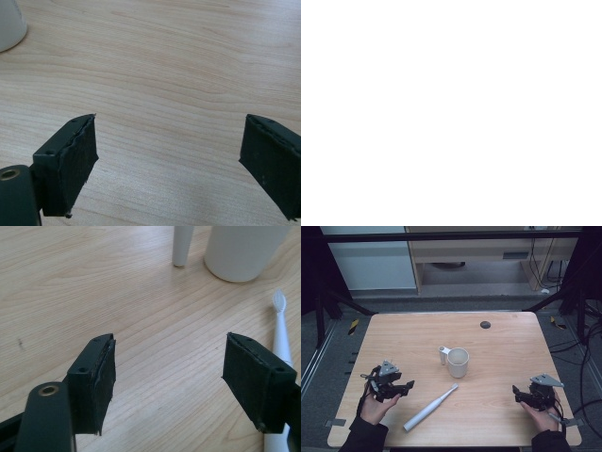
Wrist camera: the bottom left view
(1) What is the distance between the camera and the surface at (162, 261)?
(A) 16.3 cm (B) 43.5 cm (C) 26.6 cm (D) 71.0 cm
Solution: (C) 26.6 cm
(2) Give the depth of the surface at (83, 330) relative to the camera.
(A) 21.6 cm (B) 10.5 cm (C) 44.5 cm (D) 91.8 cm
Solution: (A) 21.6 cm
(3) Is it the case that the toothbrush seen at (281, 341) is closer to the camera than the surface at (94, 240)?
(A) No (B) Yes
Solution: (B) Yes
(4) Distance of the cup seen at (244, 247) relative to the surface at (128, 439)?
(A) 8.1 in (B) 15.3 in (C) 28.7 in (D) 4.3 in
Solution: (A) 8.1 in
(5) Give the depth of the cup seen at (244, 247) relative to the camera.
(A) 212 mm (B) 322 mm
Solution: (A) 212 mm
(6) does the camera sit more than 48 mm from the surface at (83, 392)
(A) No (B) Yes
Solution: (B) Yes
